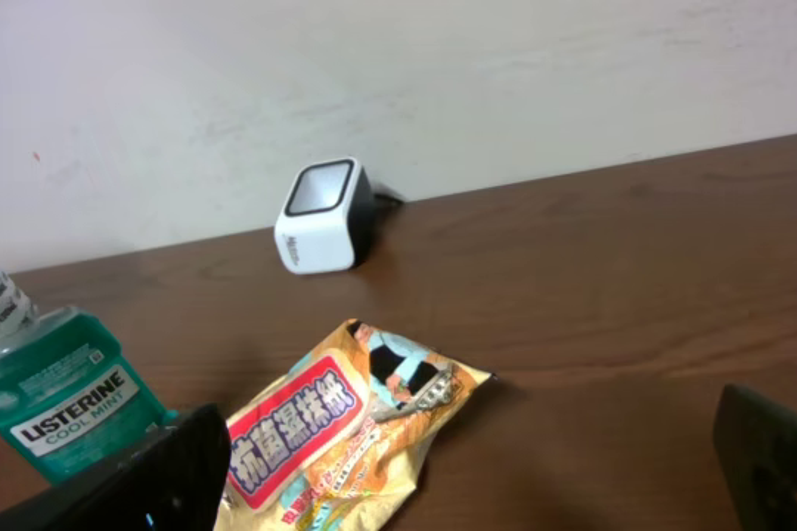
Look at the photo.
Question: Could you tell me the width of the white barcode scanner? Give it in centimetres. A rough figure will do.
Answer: 12

